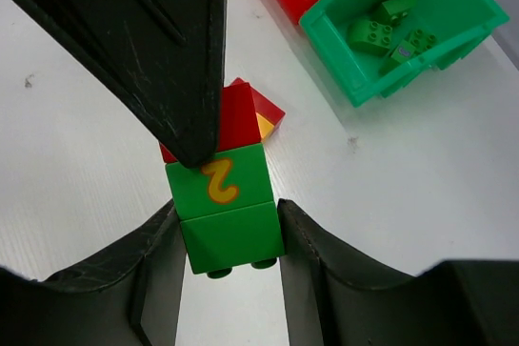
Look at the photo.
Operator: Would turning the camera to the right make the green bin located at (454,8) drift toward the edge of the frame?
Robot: no
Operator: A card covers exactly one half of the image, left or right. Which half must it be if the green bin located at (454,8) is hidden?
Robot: right
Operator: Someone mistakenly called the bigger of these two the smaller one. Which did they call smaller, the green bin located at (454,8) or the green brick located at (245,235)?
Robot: the green bin
